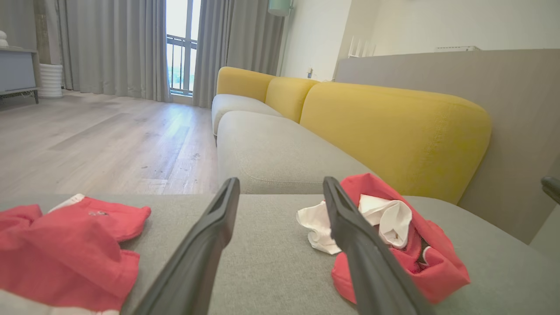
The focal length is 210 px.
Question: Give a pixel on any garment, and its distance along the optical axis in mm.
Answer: column 437, row 267, 222 mm

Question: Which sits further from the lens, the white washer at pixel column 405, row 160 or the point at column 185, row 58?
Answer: I can't answer that: there isn't a white washer in the photo.

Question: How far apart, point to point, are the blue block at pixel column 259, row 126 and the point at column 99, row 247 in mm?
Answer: I don't see any blue block in this image.

